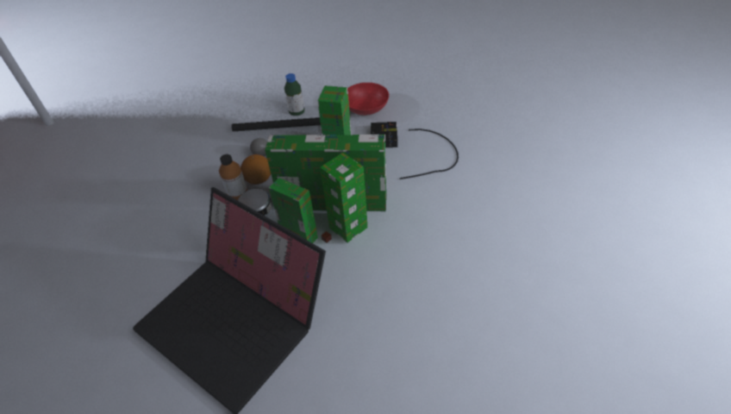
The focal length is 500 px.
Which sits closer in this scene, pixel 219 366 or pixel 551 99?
pixel 219 366

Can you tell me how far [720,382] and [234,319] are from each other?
3.228 feet

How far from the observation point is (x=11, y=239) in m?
1.31

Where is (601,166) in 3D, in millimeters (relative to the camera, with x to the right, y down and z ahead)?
(650, -113, 1384)

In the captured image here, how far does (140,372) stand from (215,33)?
1420 millimetres

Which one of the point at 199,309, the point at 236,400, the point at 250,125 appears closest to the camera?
the point at 236,400

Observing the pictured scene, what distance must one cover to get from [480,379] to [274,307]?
46.2 cm

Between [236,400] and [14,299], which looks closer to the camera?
[236,400]

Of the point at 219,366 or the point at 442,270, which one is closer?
the point at 219,366

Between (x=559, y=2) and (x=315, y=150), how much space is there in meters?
1.43

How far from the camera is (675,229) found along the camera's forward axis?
1.22 m

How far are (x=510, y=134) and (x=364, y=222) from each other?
1.843 ft

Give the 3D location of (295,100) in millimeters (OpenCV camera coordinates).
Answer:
(-219, -332, 1564)

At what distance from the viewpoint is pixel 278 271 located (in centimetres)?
107.6

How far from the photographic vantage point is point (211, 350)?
105.3 centimetres

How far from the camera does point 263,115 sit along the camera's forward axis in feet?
5.31

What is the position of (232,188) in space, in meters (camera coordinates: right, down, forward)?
(-0.353, -0.049, 1.332)

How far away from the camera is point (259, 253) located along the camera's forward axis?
1094 mm

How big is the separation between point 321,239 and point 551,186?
625mm

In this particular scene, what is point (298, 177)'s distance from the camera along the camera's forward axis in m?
1.24

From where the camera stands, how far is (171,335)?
1.08 meters

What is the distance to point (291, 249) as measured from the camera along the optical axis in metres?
1.03

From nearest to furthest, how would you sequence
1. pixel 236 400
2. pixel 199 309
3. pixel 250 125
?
pixel 236 400 → pixel 199 309 → pixel 250 125
